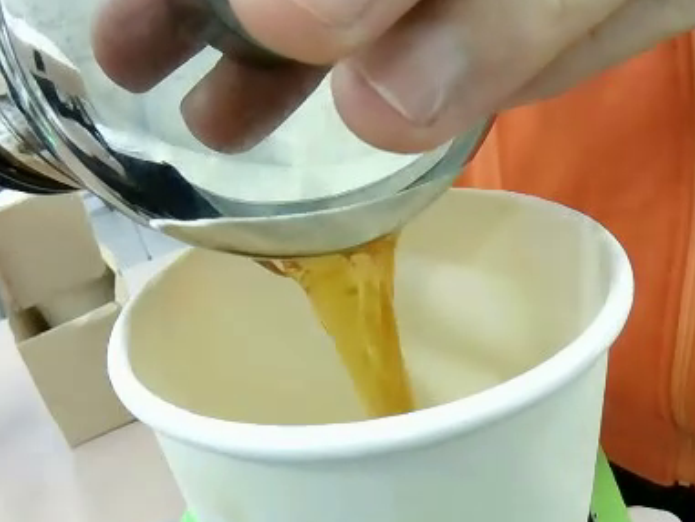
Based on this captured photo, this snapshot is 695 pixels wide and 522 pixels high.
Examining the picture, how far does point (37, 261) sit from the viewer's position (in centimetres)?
50.5

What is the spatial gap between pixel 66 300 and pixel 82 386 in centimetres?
11.8

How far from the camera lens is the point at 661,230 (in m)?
0.276

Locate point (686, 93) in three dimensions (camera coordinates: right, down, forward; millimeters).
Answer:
(140, -71, 246)

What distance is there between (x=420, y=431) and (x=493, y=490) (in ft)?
0.048

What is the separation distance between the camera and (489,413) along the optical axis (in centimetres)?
6.8

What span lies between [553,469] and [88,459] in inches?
16.97

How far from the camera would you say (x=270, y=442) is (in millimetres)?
69

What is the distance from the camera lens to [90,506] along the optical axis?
0.383m

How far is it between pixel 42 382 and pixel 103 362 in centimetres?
4.8

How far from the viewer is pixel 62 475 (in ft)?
1.390

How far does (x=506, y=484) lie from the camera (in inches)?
2.90

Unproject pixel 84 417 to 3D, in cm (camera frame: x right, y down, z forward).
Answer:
(-19.5, 11.3, 45.7)

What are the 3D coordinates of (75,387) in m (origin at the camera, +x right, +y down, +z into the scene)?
(-0.197, 0.090, 0.449)

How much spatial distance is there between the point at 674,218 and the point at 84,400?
403 millimetres

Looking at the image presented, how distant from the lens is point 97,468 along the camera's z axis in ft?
1.389

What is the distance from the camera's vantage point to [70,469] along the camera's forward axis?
427mm
